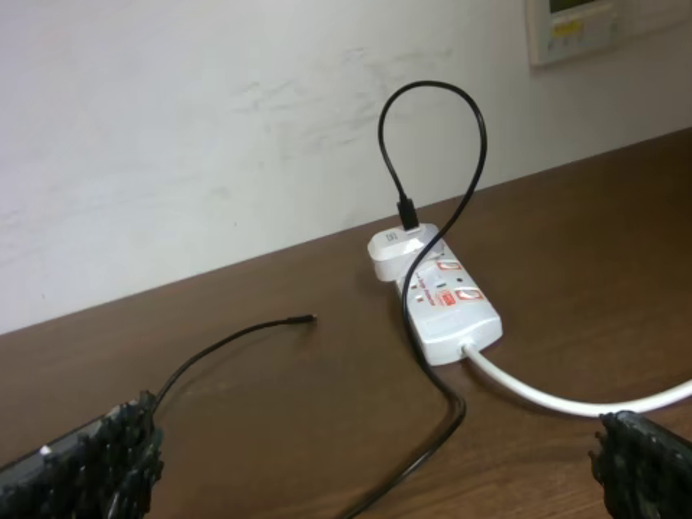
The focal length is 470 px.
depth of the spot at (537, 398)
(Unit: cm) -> 28.3 cm
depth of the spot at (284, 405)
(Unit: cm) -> 36.8 cm
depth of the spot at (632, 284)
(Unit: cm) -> 37.4 cm
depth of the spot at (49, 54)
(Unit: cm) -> 51.1 cm
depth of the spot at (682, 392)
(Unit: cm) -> 26.5 cm
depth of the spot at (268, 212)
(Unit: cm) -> 61.3 cm
